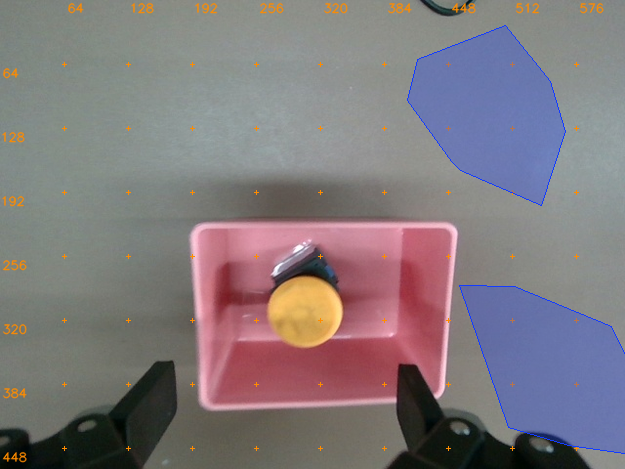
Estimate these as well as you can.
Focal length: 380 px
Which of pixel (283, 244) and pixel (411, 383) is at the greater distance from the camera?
Pixel (283, 244).
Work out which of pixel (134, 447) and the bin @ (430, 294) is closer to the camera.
Pixel (134, 447).
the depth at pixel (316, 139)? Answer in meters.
0.264 m.
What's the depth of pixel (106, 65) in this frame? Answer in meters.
0.244 m.
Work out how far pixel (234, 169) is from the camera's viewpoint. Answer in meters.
0.262 m.
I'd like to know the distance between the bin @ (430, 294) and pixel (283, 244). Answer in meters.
0.106 m.
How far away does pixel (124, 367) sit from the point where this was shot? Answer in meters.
0.280 m.
